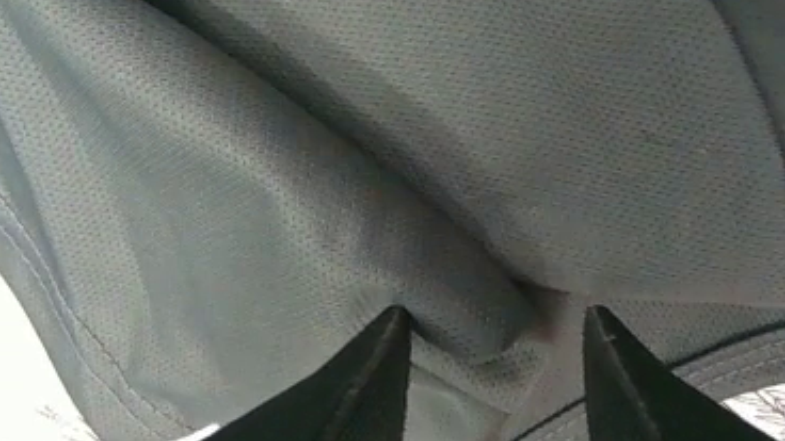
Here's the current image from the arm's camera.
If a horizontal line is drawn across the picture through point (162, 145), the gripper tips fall below it.
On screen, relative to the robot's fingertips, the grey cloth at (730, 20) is higher.
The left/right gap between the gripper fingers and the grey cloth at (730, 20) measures 3.4 centimeters to the right.
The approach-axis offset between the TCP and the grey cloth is 1.9 centimeters.
